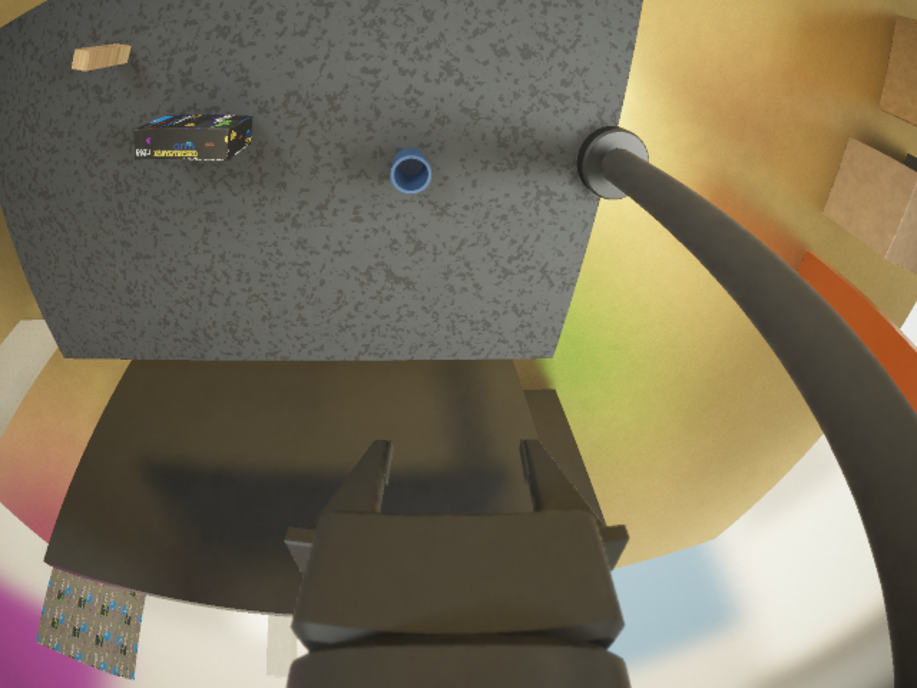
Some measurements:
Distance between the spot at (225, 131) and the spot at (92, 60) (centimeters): 18.2 centimetres
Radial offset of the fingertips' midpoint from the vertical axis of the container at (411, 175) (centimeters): 0.8 centimetres
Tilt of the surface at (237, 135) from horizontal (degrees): 90°
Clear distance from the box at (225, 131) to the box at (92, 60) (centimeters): 8.9 centimetres
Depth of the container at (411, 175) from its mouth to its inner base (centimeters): 4.6 centimetres
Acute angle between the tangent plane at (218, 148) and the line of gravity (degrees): 89°
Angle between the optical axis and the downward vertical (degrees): 41°
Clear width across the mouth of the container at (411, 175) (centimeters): 3.4 centimetres
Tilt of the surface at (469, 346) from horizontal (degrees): 0°
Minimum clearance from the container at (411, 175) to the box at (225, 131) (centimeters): 15.9 centimetres
